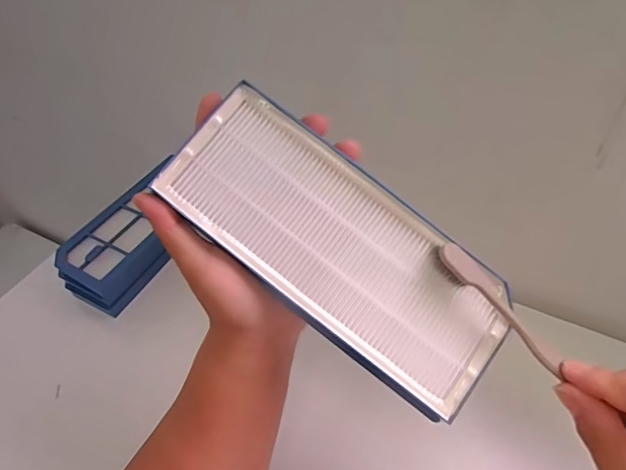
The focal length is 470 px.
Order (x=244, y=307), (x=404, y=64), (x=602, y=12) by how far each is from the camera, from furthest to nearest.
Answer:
(x=404, y=64) → (x=602, y=12) → (x=244, y=307)

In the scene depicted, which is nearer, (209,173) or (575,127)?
(209,173)

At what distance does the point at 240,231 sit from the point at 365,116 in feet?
0.740

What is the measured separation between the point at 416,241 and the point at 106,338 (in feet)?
1.558

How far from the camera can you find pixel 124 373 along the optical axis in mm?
602

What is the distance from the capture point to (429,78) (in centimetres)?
40.0

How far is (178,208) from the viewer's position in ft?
0.817

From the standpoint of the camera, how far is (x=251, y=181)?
0.871ft

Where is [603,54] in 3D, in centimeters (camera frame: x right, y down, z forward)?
(19.5, -12.1, 32.8)

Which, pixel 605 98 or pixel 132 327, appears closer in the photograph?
pixel 605 98

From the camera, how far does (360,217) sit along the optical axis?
27.1 centimetres

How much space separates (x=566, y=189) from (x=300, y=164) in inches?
10.10

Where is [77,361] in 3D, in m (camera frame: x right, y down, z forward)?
(-0.296, 0.159, 0.570)

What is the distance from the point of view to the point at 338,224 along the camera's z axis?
0.884ft

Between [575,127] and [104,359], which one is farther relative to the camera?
[104,359]

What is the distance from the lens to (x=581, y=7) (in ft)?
1.039

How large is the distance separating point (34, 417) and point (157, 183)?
1.581 feet

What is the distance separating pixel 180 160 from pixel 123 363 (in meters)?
0.448

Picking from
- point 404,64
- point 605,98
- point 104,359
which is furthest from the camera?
point 104,359

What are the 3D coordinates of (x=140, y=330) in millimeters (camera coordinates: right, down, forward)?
(-237, 131, 626)

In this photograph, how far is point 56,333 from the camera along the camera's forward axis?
21.34 inches

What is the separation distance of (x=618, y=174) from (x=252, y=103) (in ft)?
0.967

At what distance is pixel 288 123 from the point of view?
0.887ft
